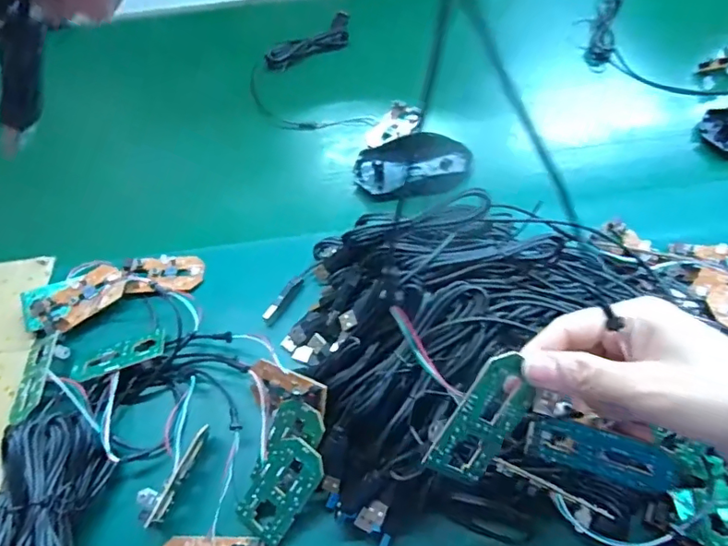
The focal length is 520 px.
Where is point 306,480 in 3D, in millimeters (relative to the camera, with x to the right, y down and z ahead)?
(-36, 132, 331)

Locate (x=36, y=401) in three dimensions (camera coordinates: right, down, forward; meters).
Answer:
(-0.234, 0.092, 0.371)

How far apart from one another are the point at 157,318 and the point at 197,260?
64 millimetres

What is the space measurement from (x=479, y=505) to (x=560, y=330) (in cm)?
15.1

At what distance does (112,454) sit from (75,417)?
3.6 cm

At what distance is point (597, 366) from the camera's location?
234 mm

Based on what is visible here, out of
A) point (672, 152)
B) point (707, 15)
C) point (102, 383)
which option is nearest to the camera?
point (102, 383)

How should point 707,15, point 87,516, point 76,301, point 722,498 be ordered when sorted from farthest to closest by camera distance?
1. point 707,15
2. point 76,301
3. point 87,516
4. point 722,498

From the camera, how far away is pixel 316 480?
1.081 ft

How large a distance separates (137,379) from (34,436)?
74 mm

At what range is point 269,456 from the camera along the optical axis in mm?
346

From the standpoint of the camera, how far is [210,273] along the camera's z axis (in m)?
0.451

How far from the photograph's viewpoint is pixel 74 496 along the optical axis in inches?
13.18

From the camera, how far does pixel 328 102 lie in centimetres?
70.0

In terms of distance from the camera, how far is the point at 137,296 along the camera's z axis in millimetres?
437

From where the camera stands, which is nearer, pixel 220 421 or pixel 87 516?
pixel 87 516

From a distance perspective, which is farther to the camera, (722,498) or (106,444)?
(106,444)

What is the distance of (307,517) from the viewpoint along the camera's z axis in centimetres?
35.1

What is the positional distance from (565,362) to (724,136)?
16.61 inches

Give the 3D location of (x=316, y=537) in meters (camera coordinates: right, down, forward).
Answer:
(-0.032, 0.175, 0.344)

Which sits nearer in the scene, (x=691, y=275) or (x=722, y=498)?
(x=722, y=498)

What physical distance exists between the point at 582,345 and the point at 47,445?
1.091 feet

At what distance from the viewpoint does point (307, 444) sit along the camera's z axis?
335mm
